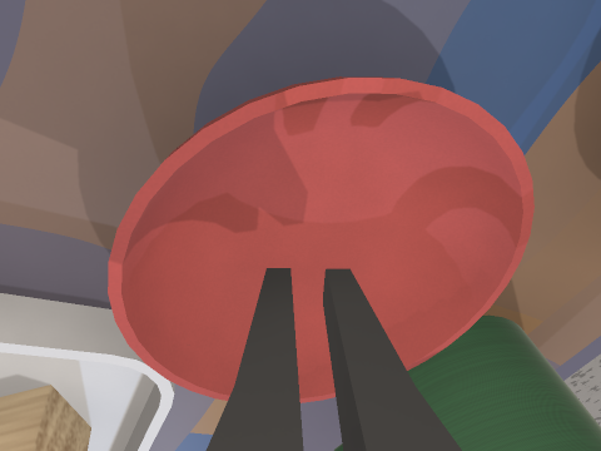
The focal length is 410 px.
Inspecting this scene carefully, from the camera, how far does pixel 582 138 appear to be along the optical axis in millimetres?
141

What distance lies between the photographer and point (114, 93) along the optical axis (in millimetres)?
99

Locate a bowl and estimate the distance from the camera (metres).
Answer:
(314,209), 0.129 metres

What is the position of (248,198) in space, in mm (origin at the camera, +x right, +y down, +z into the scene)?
(-15, -8, 121)

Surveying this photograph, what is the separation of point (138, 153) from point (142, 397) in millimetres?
112

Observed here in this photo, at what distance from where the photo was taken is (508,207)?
0.11 meters

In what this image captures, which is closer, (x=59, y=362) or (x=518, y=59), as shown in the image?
(x=518, y=59)

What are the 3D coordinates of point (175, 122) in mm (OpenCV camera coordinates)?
(-33, -27, 106)

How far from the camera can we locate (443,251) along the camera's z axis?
0.14 metres

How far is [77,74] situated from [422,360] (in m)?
0.13

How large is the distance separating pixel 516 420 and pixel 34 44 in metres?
0.19

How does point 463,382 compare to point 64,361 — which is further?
point 463,382

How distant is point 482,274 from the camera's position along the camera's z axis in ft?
0.43

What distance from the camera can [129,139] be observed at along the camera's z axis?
106 millimetres

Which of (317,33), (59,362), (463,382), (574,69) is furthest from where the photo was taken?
(463,382)

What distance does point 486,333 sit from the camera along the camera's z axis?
18.3 centimetres

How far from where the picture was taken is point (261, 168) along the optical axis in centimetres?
11.6

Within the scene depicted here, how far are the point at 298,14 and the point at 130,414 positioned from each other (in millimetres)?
169
